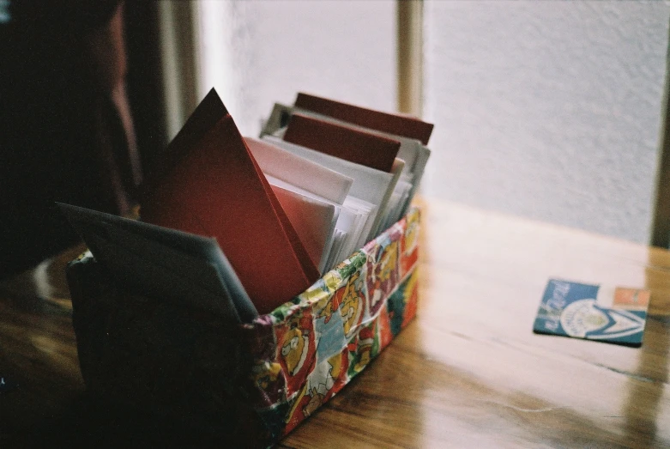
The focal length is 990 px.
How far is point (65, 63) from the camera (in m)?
0.884
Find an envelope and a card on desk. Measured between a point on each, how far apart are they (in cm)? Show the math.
Envelope: at (228, 206), depth ≈ 69.8 cm
Card on desk: at (593, 312), depth ≈ 85.8 cm
Gap in the image plane ≈ 31.1 cm
Depth gap = 85.8 - 69.8 = 16.0 cm
Total distance = sqrt(gap in the image plane^2 + depth gap^2) = sqrt(31.1^2 + 16.0^2) = 35.0 cm
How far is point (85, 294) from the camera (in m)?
0.711
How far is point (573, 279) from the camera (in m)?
0.922
